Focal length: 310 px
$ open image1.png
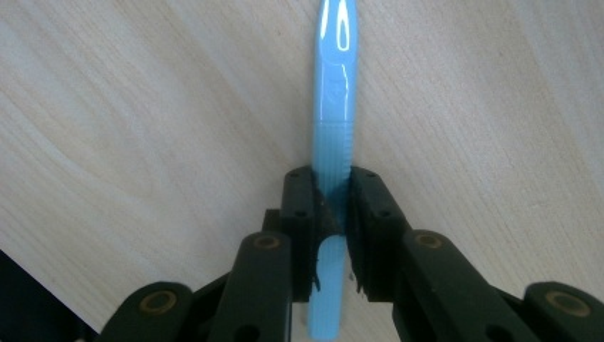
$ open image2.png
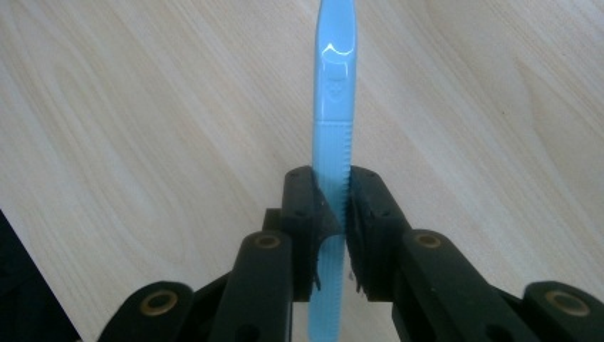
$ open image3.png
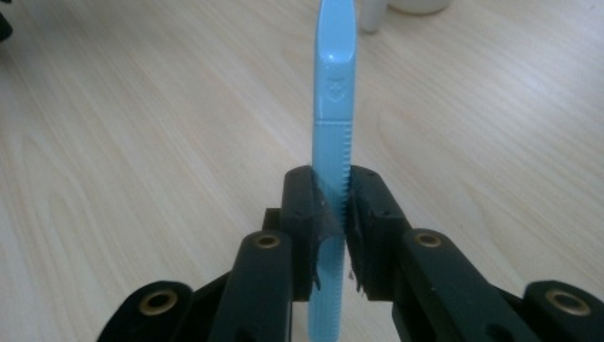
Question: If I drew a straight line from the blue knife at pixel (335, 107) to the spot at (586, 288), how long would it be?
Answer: About 182 millimetres.

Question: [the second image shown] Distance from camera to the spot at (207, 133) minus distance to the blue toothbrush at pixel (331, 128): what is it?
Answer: The spot at (207, 133) sits 80 millimetres further back.

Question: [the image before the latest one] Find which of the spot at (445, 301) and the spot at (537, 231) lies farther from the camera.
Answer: I'd go with the spot at (537, 231).

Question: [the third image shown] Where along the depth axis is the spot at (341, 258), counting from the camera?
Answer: It's about 90 millimetres away.

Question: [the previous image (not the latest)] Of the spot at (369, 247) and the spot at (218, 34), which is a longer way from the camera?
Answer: The spot at (218, 34) is further.

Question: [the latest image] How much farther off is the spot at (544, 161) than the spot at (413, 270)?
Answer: Around 134 millimetres deeper.

